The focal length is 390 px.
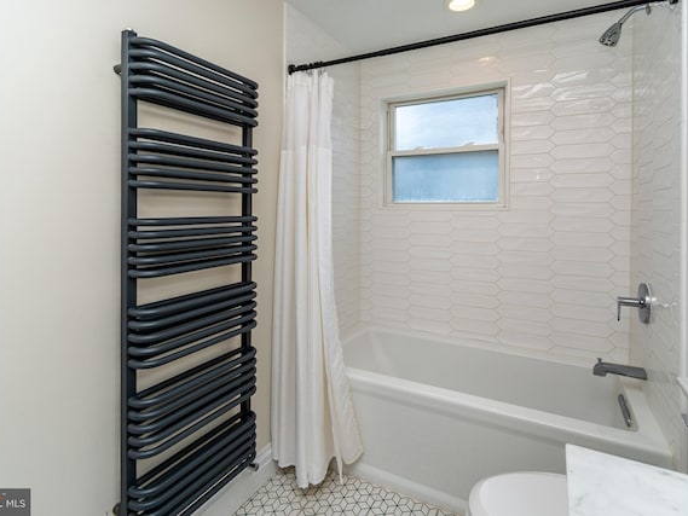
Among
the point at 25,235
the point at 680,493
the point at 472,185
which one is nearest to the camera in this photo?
the point at 680,493

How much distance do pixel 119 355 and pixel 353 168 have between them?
1854 mm

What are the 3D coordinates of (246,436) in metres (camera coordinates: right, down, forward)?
(-0.41, 0.74, 1.60)

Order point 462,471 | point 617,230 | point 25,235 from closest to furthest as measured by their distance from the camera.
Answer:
point 25,235 → point 462,471 → point 617,230

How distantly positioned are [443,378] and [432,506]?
0.81 meters

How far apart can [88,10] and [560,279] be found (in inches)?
93.3

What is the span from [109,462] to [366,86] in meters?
2.47

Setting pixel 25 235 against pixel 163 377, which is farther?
pixel 163 377

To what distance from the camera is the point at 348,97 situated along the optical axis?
2.53 metres

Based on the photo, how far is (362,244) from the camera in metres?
2.73

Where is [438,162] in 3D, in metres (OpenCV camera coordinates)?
(0.61, -0.62, 2.55)

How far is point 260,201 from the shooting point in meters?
1.79

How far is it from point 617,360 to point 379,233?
151cm

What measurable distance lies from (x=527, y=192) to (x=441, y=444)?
1.44 meters

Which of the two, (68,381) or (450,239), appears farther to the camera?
(450,239)

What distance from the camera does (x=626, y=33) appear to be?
6.53 ft

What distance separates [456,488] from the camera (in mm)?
1720

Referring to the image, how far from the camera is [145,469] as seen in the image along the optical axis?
1.30m

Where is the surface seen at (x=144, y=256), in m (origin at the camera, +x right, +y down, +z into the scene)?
(-0.62, 0.00, 1.19)

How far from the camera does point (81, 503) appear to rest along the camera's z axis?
1.13 m

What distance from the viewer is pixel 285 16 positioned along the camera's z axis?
1916 mm

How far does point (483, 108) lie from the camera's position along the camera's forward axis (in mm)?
2407

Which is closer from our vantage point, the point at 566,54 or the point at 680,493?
the point at 680,493
